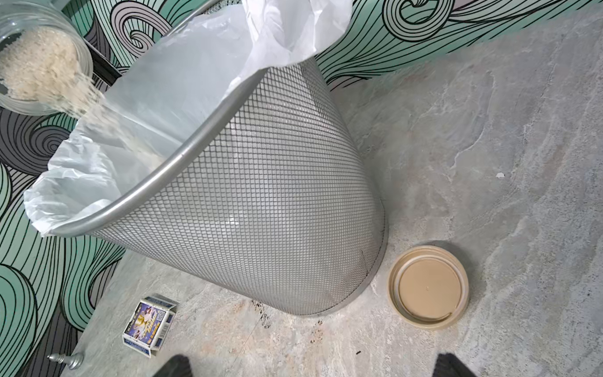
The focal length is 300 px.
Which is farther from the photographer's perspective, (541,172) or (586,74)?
(586,74)

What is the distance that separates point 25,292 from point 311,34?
801 millimetres

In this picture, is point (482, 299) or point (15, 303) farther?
point (15, 303)

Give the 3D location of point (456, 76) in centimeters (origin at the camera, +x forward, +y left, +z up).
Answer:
(47.5, -24.7, 16.5)

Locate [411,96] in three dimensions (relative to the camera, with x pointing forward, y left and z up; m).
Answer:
(0.499, -0.185, 0.141)

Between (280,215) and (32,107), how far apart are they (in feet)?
0.679

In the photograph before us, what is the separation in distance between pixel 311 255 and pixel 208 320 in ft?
0.921

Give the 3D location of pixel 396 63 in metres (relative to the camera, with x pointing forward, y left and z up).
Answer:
(0.575, -0.183, 0.221)

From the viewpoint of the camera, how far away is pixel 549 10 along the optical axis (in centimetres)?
44.5

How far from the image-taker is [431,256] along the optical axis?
1.100 ft

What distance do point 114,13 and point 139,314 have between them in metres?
0.591

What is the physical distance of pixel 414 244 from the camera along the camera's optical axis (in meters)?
0.363

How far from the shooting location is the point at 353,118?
54.7cm

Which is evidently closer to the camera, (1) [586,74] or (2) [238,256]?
(2) [238,256]

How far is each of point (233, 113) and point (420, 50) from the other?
49.7 centimetres

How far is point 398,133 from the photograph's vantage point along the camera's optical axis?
470mm

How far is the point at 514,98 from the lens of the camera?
0.403m

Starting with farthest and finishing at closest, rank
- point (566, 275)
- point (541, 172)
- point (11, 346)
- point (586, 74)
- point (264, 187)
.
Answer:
point (11, 346), point (586, 74), point (541, 172), point (566, 275), point (264, 187)

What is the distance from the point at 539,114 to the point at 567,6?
0.643 feet

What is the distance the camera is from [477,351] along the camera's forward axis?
0.903ft

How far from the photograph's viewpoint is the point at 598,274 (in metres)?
0.261

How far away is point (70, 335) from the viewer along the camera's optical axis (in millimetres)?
685

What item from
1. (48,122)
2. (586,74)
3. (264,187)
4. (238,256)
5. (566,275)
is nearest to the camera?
(264,187)
